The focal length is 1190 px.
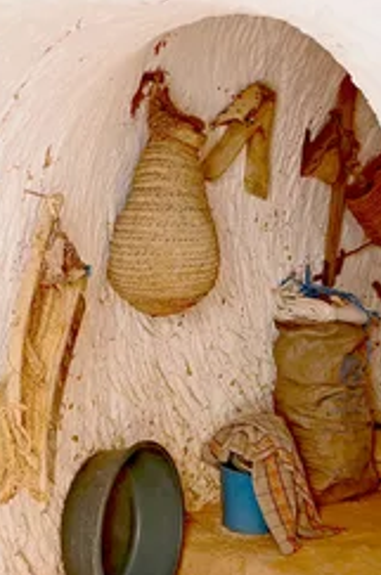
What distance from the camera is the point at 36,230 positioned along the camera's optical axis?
130 inches

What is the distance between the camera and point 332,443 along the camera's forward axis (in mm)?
4251

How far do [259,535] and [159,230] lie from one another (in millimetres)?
1101

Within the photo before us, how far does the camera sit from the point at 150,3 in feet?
7.86

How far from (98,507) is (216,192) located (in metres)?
1.27

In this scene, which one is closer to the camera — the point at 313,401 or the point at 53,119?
the point at 53,119

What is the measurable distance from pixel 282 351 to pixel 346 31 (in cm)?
250

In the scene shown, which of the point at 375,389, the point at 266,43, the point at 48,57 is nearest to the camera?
the point at 48,57

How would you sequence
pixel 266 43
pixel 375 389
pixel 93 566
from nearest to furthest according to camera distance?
pixel 93 566 < pixel 266 43 < pixel 375 389

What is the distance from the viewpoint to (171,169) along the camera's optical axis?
12.1 ft

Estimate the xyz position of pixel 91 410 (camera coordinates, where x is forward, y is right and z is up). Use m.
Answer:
(3.71, -0.31, -0.39)

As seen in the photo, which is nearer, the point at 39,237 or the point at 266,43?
the point at 39,237

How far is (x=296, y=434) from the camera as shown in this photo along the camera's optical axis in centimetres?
428

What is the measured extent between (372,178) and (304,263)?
44 centimetres

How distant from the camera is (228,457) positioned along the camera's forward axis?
4.04 meters

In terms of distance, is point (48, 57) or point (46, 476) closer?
point (48, 57)

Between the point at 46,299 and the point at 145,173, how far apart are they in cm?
55

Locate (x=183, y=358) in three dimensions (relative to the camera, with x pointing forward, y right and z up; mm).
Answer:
(4100, -24, -245)

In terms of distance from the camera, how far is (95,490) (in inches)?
137

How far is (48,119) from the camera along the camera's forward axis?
313 cm

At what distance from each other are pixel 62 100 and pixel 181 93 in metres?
0.79

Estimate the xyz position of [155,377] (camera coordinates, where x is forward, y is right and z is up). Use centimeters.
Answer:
(399, -12, -30)

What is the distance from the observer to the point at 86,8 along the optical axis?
2433 millimetres
